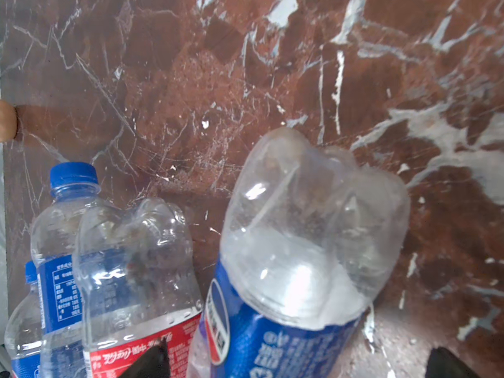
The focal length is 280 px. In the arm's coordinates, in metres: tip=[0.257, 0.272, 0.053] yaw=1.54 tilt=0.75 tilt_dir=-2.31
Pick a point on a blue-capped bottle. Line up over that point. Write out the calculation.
Blue-capped bottle: at (292, 324)
Spot straight below the gripper: (290, 360)
Error right in the image ~ 0.006 m
Error up in the image ~ 0.015 m
Image right, in the arm's axes = (cos(yaw), sin(yaw)) = (cos(1.54), sin(1.54)) = (0.031, 1.000)
Image up, in the arm's axes = (-sin(yaw), cos(yaw)) = (-1.000, 0.031)
Move = error right * image right + error up * image up = 0.006 * (0.031, 1.000) + 0.015 * (-1.000, 0.031) = (-0.015, 0.006) m
New position = tip + move = (0.257, 0.272) + (-0.015, 0.006) = (0.242, 0.278) m
Distance to move = sqrt((-0.015)**2 + 0.006**2) = 0.016 m
Lined up to begin with (within 0.02 m)? 0.016 < 0.02, so yes
